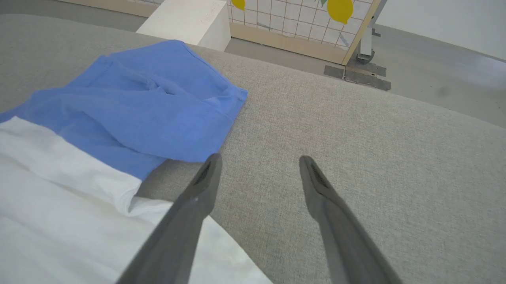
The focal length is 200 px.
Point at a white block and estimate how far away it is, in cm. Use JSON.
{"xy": [190, 21], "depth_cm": 63.1}
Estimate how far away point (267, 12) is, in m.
0.667
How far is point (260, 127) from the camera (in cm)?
21.7
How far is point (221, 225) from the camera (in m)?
0.170
